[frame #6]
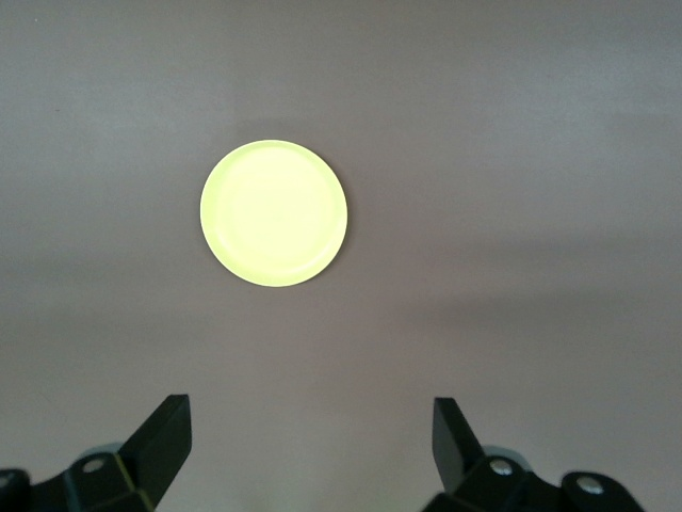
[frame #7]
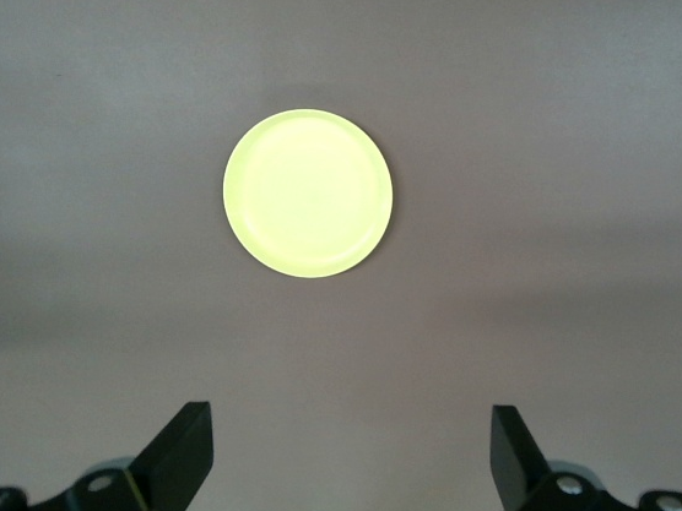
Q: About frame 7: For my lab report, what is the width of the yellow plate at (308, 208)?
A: 18.4 cm
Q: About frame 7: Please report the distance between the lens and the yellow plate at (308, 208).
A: 53.1 cm
